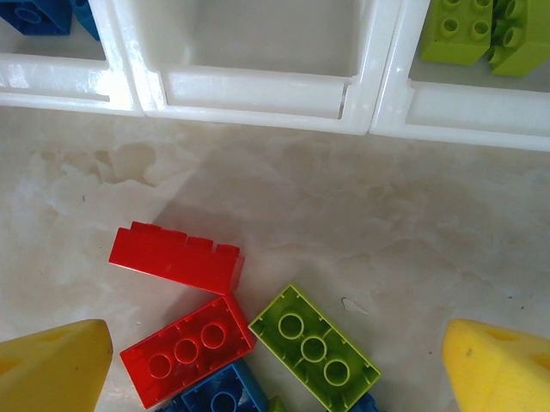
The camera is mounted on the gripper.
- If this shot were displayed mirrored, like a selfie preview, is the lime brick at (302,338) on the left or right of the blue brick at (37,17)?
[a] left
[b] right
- a
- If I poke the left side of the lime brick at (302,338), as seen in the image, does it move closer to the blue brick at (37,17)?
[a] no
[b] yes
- a
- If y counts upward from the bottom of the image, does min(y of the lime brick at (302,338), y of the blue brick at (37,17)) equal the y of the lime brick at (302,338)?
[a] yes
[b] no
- a
